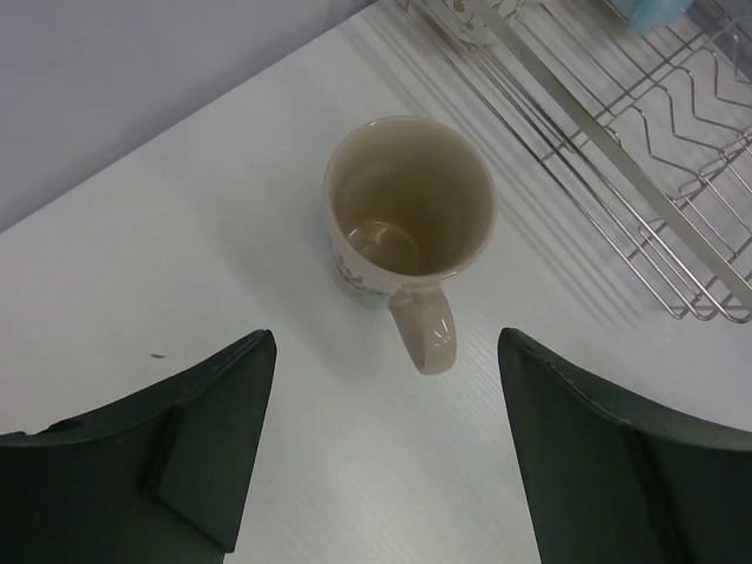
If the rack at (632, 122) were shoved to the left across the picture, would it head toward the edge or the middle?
the middle
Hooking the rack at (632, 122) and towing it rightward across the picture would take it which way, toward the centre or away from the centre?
away from the centre
